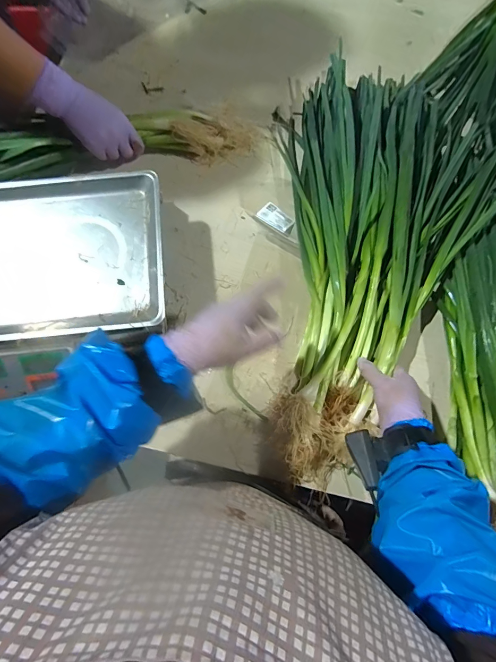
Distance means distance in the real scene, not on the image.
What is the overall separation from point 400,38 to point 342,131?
0.352 m

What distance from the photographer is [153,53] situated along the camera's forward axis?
74.1 centimetres

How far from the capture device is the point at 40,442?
0.298 m

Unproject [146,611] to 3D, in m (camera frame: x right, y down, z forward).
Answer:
(-0.052, 0.145, 0.187)

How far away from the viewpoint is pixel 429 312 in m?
0.601

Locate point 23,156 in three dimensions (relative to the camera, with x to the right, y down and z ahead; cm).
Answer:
(-37.9, -29.3, 60.9)

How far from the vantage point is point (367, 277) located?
56.4cm

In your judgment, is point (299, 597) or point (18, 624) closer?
point (18, 624)

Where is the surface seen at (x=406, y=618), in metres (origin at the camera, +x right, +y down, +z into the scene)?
(0.106, 0.192, 0.242)

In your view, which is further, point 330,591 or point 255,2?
point 255,2

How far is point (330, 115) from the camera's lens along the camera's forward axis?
0.653 meters

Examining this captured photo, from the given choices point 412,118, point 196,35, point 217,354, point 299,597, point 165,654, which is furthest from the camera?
point 196,35

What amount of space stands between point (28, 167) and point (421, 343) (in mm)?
718

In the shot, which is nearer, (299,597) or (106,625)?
(106,625)

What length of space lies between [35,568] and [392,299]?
0.521 m

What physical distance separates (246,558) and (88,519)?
118 millimetres

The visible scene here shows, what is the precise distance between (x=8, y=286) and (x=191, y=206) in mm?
318

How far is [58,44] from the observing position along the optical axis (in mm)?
787

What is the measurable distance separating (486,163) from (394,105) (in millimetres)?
195

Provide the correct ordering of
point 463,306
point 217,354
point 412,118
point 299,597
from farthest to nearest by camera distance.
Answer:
1. point 412,118
2. point 463,306
3. point 217,354
4. point 299,597

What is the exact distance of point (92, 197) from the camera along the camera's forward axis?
1.824 feet

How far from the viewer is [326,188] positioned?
61.4 cm

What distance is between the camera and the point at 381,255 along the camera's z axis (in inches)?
22.18
